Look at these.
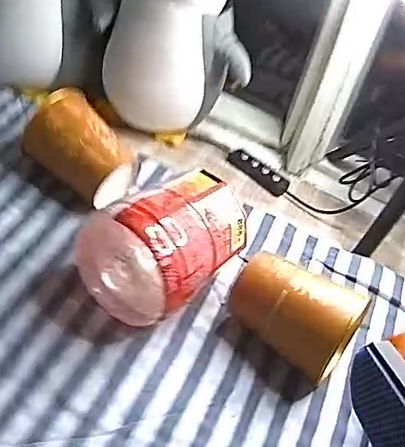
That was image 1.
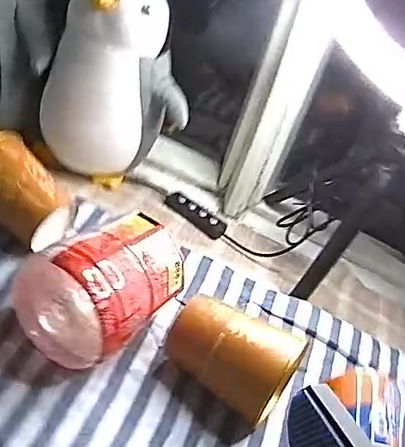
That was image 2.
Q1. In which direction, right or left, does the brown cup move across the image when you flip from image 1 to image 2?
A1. Left.

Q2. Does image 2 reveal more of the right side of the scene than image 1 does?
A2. Yes.

